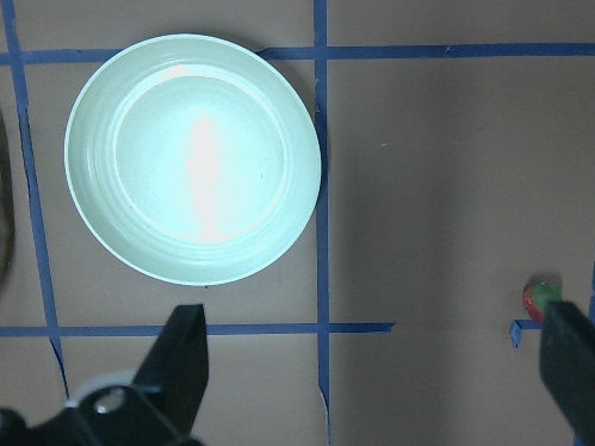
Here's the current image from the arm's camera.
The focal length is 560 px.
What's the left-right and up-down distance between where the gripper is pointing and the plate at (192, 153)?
0.131 metres to the left, 0.001 metres up
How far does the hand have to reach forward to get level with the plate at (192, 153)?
0.292 metres
